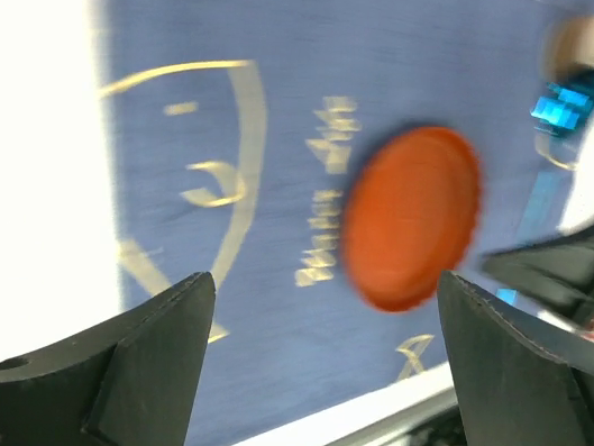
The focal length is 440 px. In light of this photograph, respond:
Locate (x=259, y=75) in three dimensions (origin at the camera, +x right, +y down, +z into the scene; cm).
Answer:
(-2.4, -9.7, 29.2)

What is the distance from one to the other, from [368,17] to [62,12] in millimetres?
198

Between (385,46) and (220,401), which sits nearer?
(385,46)

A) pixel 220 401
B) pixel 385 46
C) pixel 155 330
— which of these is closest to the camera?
pixel 155 330

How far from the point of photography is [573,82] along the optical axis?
421mm

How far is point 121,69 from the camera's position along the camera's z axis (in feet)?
0.83

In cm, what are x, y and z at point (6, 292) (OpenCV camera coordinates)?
(-17.0, 4.1, 26.3)

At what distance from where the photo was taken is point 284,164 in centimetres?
32.4

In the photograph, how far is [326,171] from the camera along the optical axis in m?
0.34

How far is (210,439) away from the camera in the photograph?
0.37m

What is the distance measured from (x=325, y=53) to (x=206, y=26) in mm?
87

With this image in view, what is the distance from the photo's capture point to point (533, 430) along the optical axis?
0.08m

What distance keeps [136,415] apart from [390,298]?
13.91 inches

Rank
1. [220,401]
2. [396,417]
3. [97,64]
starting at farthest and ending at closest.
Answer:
[396,417]
[220,401]
[97,64]

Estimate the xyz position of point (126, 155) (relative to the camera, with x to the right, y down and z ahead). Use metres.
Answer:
(-0.102, -0.040, 0.268)

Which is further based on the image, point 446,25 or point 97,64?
point 446,25

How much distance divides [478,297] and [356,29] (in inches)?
10.21

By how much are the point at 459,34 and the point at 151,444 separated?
0.38 m

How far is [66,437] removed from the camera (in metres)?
0.07

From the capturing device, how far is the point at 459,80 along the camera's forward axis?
383 mm

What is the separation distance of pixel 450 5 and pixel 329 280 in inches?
9.87

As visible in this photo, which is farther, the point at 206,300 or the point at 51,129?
the point at 51,129

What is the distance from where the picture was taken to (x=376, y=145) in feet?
1.19
